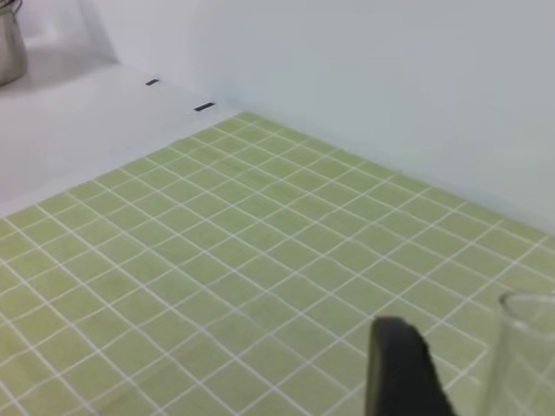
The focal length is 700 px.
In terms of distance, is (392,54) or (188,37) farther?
(188,37)

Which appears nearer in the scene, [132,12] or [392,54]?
[392,54]

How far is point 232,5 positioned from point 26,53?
1.564 feet

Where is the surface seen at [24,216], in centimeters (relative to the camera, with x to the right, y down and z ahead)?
(-29.0, 0.9, 79.0)

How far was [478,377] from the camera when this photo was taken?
1.835 ft

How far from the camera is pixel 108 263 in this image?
705mm

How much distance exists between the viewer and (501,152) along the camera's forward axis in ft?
2.392

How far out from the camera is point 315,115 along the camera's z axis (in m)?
0.908

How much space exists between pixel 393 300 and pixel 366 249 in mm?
82

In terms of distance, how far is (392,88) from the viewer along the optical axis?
79.7cm

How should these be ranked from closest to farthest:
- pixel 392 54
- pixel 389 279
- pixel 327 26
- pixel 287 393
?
pixel 287 393 → pixel 389 279 → pixel 392 54 → pixel 327 26

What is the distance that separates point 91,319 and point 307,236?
0.237m

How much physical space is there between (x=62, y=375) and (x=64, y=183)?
34.2 centimetres

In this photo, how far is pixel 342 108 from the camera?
34.19 inches

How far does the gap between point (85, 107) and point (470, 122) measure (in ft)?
1.956

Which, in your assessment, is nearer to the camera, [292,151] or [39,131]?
[292,151]

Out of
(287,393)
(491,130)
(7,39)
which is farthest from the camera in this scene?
(7,39)

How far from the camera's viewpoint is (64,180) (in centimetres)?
86.7

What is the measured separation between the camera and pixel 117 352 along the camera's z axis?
23.35 inches

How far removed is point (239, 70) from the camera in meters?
0.987

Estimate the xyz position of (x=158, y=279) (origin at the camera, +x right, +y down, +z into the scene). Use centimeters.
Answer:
(-11.7, 7.0, 67.9)

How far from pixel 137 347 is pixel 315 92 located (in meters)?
0.431

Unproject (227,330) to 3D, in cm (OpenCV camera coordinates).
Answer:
(-4.4, 10.8, 61.2)
